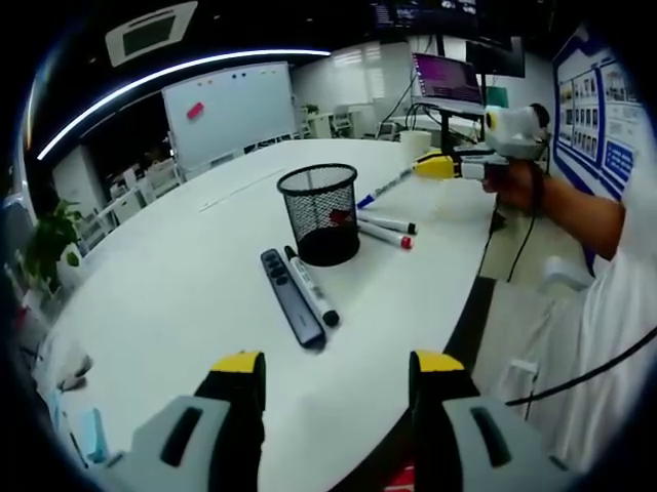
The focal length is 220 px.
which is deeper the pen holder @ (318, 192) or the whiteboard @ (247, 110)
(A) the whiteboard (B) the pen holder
A
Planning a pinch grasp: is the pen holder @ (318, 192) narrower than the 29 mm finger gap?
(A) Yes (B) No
B
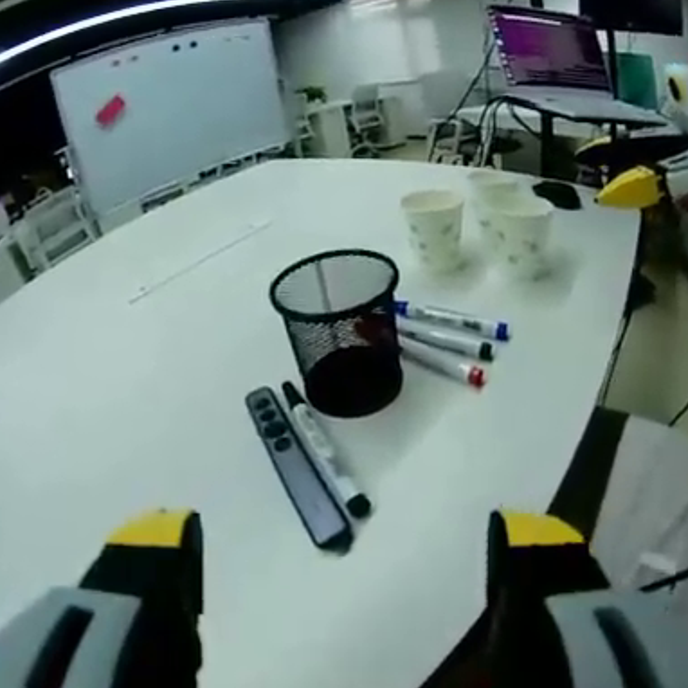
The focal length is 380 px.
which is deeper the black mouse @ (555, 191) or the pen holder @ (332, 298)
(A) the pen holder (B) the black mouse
B
